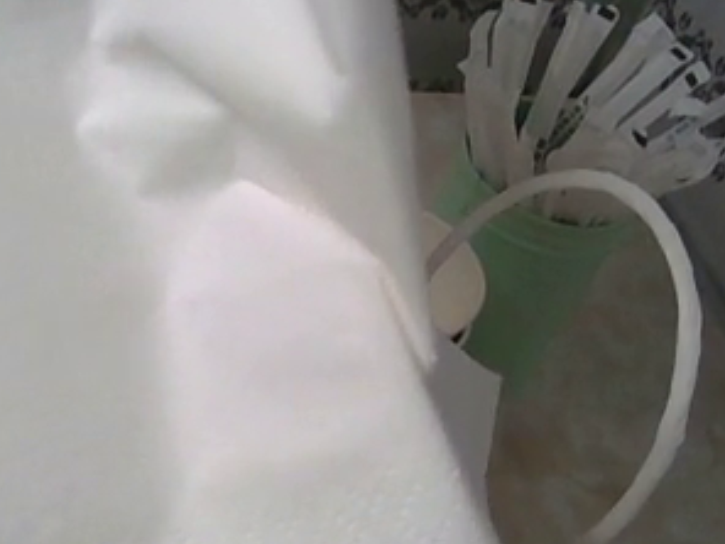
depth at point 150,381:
12 centimetres
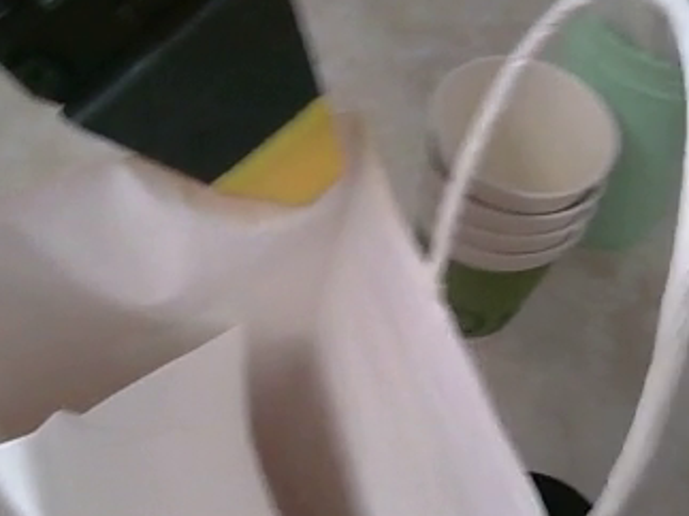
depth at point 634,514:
44 centimetres
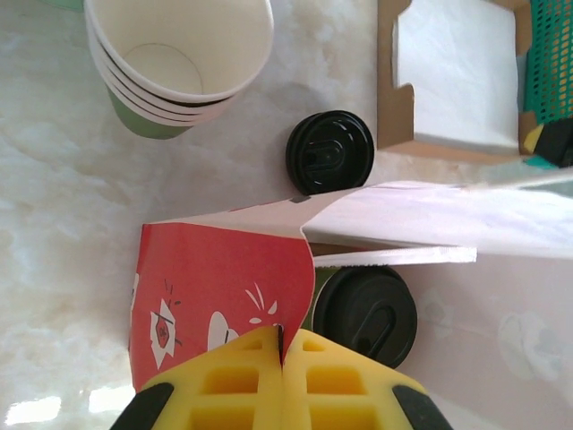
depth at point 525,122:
52 centimetres
